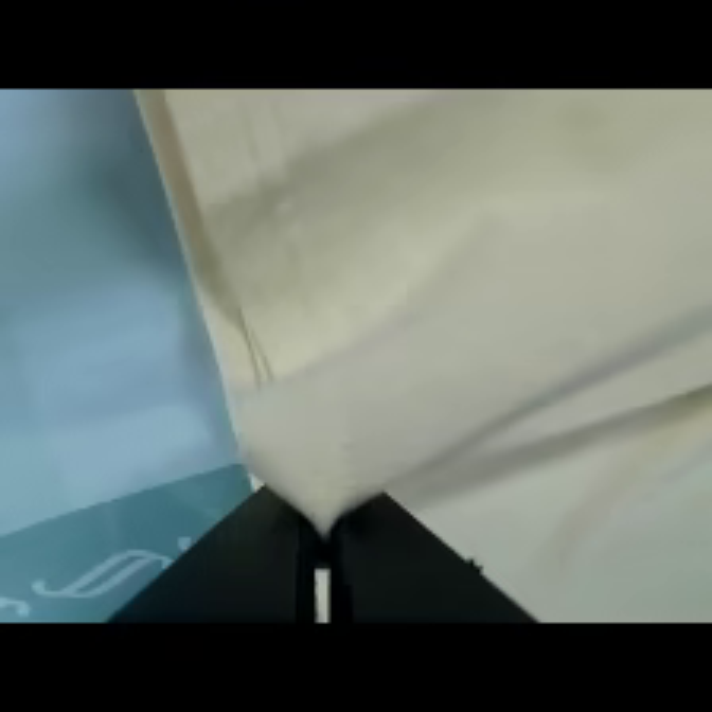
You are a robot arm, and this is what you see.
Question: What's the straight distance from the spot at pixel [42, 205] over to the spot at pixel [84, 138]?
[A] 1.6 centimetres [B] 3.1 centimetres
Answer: A

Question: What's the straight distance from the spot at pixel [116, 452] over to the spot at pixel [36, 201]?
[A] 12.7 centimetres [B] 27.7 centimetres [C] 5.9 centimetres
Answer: C

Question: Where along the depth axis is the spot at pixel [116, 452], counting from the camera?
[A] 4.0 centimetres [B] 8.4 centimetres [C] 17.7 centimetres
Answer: C

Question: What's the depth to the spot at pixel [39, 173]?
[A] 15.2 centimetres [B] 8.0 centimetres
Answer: A

